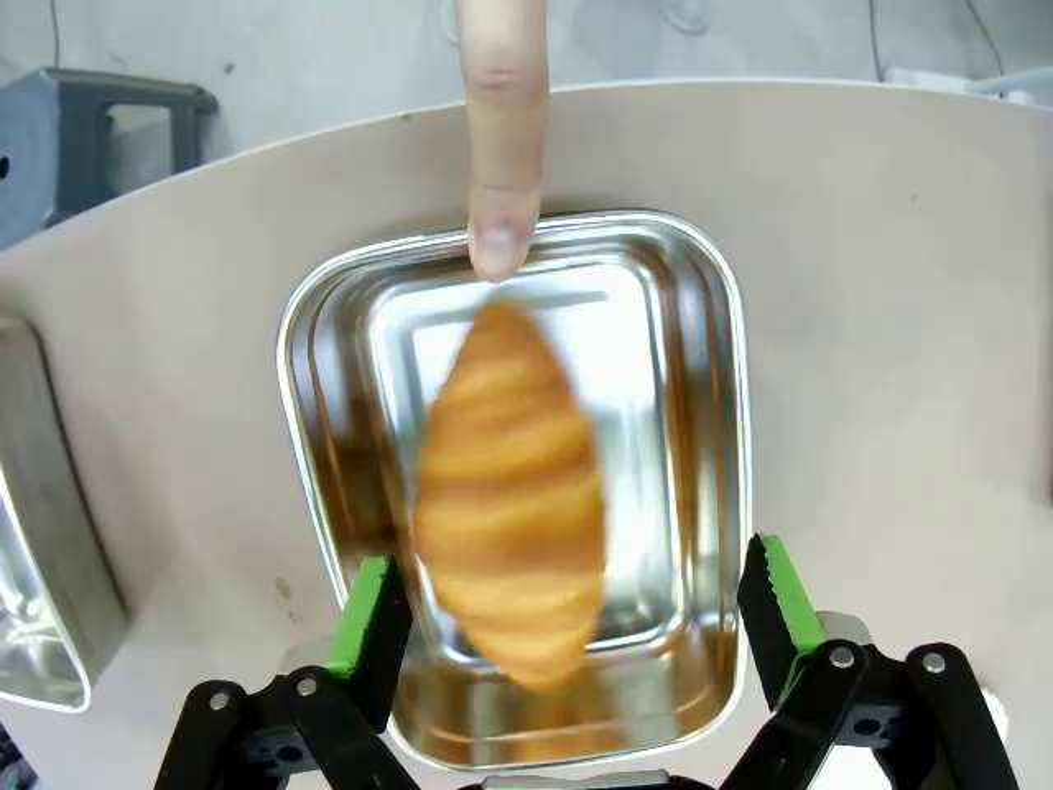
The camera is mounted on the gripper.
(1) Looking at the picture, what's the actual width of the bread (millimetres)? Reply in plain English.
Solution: The bread measures 58 millimetres across.
